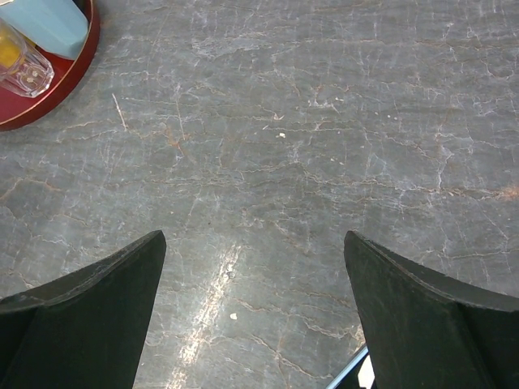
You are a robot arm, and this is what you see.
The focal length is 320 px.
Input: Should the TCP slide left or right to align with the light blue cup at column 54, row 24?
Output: left
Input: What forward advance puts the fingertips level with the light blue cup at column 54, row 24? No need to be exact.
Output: approx. 35 centimetres
